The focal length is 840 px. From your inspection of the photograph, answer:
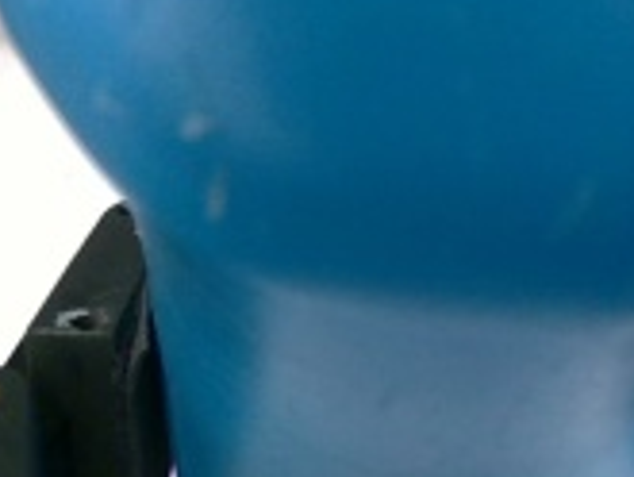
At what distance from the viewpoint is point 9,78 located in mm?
412

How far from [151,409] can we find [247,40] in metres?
0.049

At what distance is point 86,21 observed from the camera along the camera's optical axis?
0.043 metres

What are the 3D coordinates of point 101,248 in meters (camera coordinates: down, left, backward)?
(0.001, 0.023, -0.090)

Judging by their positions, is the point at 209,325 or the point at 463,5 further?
the point at 209,325

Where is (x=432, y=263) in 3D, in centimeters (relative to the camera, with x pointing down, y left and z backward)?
(0.1, -0.6, -4.6)

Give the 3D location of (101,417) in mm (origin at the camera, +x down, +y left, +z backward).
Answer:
(16, 19, -74)

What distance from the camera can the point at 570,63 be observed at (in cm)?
4.0

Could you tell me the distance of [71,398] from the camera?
74mm

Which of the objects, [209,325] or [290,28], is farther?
[209,325]

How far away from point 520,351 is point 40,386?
0.043m

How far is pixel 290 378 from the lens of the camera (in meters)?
0.059

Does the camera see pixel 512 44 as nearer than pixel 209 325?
Yes

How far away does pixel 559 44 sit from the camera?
39 mm

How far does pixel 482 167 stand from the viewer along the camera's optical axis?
4.2 cm

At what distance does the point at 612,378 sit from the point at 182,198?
3.1 centimetres

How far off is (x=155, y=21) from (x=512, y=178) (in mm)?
20

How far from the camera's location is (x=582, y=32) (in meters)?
0.039

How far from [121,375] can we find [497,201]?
43mm

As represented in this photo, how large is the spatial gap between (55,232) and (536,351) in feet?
1.048

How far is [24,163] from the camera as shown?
1.226 feet
